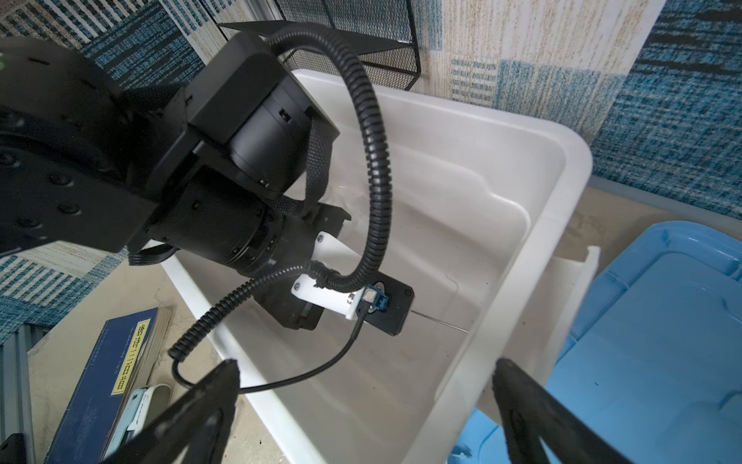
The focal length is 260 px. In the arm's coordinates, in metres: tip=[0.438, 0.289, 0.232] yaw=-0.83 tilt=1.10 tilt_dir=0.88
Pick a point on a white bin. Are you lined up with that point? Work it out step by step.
White bin: at (570, 161)
Spot straight below the gripper: (420, 407)
Gap right in the picture ≈ 0.120 m
Gap up in the picture ≈ 0.107 m
Picture right, in the arm's axes = (cos(yaw), sin(yaw)) = (cos(-0.83), sin(-0.83)) = (0.675, -0.738)
Picture up, in the arm's axes = (-sin(yaw), cos(yaw)) = (0.738, 0.675)
Move = gap right × picture right + gap up × picture up = 0.120 × (0.675, -0.738) + 0.107 × (0.738, 0.675) = (0.160, -0.016) m
New position = tip + move = (0.438, 0.289) + (0.160, -0.016) = (0.598, 0.273) m
Distance to move = √(0.160² + (-0.016)²) = 0.161 m
Lined up (within 0.02 m)? 0.161 ≥ 0.02, so no
